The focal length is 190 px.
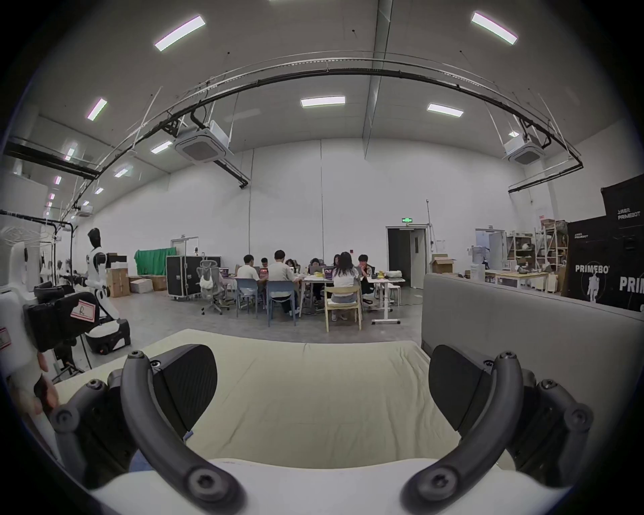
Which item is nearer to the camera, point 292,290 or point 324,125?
point 292,290

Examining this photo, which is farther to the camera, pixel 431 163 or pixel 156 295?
pixel 431 163

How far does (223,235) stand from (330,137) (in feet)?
17.677

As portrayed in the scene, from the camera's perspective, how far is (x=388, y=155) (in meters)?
6.028

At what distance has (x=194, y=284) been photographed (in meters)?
4.937

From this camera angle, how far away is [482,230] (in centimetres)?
583.1

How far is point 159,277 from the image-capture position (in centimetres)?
573.4

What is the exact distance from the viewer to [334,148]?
620.4 centimetres

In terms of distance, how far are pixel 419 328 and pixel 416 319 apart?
20.78 inches

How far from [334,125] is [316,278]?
5.169 meters

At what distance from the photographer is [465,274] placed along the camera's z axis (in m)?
5.768

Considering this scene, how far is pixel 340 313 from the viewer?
3779 millimetres

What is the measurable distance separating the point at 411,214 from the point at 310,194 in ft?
11.610

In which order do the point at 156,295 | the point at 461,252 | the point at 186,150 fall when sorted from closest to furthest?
the point at 186,150, the point at 156,295, the point at 461,252

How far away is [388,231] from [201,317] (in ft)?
20.446

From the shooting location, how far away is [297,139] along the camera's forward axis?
6.204 m

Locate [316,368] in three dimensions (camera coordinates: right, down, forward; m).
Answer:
(-0.031, 0.639, 0.980)

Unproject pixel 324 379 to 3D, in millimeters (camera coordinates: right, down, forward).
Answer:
(13, 638, 874)

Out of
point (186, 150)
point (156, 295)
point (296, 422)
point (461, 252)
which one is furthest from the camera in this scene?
point (461, 252)

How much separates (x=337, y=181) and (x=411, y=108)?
351.2 centimetres

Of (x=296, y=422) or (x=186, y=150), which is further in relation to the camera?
(x=186, y=150)

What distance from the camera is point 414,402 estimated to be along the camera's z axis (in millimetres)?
606

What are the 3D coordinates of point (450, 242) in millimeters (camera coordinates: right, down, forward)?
(4606, -550, 5843)
